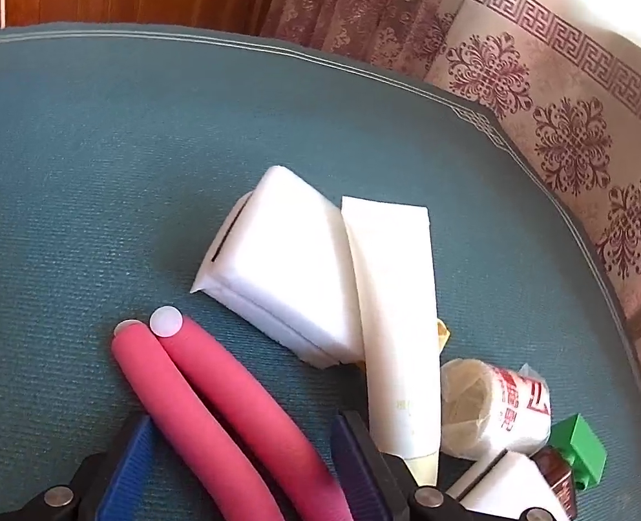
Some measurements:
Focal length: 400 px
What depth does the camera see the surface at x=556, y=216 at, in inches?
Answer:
Around 14.2 inches.
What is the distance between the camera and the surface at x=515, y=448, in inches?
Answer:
4.9 inches, roughly.
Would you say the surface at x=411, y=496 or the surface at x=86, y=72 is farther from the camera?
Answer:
The surface at x=86, y=72 lies farther out.
